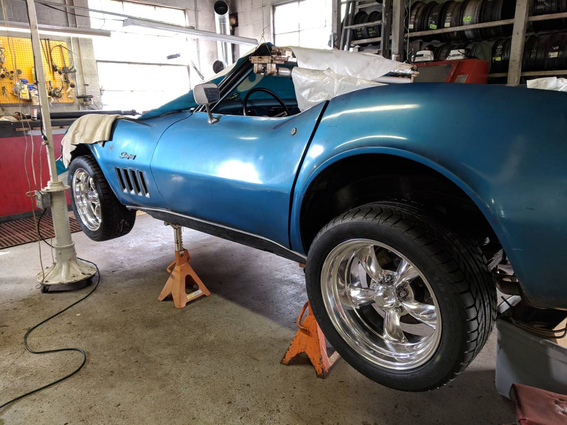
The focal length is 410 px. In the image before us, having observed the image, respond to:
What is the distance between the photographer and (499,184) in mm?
1136

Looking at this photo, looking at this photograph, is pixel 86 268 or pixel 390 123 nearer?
pixel 390 123

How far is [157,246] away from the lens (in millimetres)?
3975

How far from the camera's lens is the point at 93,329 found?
245 cm

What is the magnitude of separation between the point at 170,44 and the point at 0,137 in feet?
21.1

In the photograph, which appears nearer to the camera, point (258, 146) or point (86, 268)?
point (258, 146)

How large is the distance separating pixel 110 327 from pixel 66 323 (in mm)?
303

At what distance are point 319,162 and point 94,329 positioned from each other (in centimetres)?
179

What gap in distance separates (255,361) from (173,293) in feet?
3.01

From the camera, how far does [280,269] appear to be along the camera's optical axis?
11.0 feet

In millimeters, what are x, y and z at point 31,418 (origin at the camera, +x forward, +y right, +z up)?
(1744, -1079, -885)

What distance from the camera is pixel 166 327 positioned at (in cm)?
246

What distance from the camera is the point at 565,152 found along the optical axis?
1058mm

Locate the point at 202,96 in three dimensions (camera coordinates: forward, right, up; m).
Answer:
(2.03, -0.40, 0.58)

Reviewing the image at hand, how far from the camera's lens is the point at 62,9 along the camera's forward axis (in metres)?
8.17

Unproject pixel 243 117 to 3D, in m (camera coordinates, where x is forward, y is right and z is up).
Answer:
(2.08, -0.21, 0.48)

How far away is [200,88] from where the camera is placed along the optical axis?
2.02m

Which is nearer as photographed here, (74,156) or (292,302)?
(292,302)

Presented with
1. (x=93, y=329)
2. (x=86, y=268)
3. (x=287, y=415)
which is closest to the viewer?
(x=287, y=415)

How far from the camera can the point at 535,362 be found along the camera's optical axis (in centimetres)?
166

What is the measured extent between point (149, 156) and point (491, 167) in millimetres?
1913

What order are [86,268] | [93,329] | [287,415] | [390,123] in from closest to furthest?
[390,123], [287,415], [93,329], [86,268]

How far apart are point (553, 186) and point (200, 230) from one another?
1.73 m
